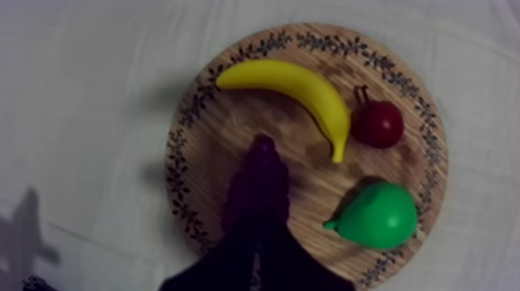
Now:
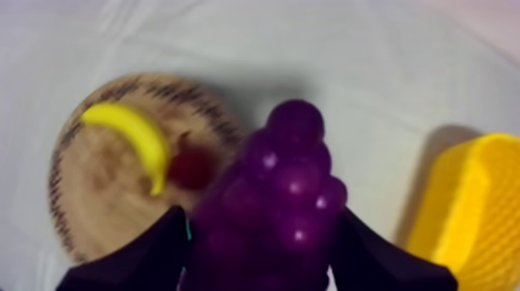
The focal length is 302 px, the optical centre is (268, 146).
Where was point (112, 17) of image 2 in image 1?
out of view
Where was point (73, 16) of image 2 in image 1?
out of view
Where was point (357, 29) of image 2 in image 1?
out of view
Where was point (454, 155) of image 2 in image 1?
out of view
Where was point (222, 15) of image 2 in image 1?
out of view
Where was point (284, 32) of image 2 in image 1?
out of view
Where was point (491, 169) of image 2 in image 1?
out of view
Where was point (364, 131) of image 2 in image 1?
out of view
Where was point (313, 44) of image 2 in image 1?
out of view
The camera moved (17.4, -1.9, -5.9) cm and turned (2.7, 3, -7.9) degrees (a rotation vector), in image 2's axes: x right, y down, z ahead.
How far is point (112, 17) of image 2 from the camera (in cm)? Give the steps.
Same point in image 1: out of view, so can't triangulate
Depth ≈ 33.3 cm
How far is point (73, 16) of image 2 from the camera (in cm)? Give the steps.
Same point in image 1: out of view, so can't triangulate
Depth ≈ 35.1 cm
